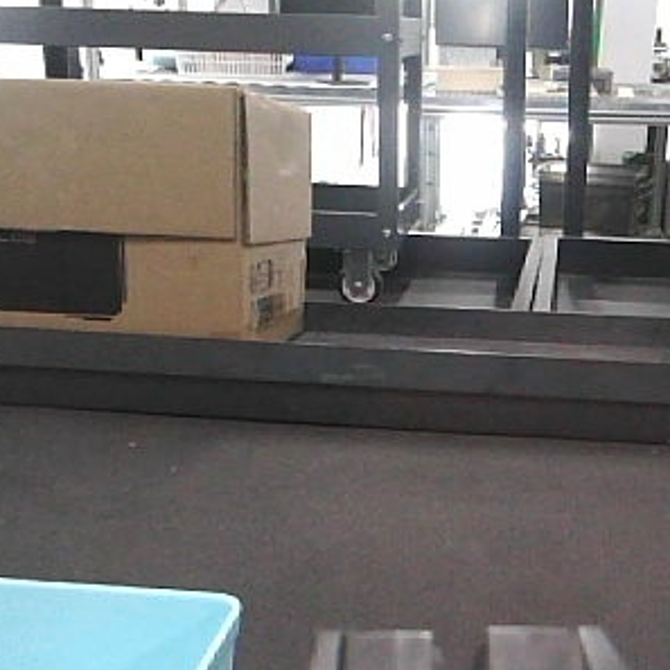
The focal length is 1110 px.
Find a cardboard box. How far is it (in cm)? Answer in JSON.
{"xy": [145, 208], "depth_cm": 98.3}
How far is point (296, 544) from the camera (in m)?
0.792
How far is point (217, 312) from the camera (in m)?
1.012
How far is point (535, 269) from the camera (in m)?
1.707
